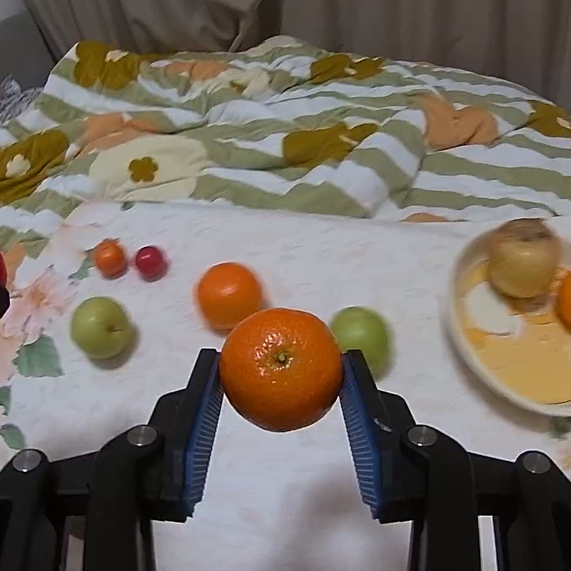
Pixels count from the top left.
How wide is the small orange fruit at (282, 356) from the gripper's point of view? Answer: Around 3.5 centimetres across.
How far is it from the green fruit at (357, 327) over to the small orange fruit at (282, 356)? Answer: It comes to 17.8 centimetres.
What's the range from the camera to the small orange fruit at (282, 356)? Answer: Depth: 10.2 centimetres.
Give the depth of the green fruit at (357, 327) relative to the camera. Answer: Looks like 27.0 centimetres.
